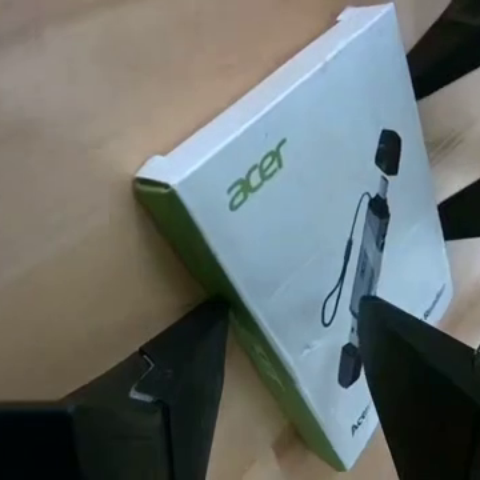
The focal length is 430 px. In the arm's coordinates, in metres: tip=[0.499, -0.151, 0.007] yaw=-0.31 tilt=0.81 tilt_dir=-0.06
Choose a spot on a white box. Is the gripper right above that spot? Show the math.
White box: at (251, 195)
Going straight down, the gripper lands at: (299, 318)
Gap right in the picture: about -0.017 m
Gap up in the picture: about 0.032 m
Picture right, in the arm's axes = (cos(yaw), sin(yaw)) = (cos(-0.31), sin(-0.31)) = (0.952, -0.305)
Picture up, in the arm's axes = (-sin(yaw), cos(yaw)) = (0.305, 0.952)
Move = gap right * picture right + gap up * picture up = -0.017 * (0.952, -0.305) + 0.032 * (0.305, 0.952) = (-0.006, 0.036) m
Goal = tip + move = (0.499, -0.151) + (-0.006, 0.036) = (0.493, -0.115) m
Distance to move = sqrt((-0.006)^2 + 0.036^2) = 0.036 m
Lined up (within 0.02 m)? 0.036 >= 0.02, so no
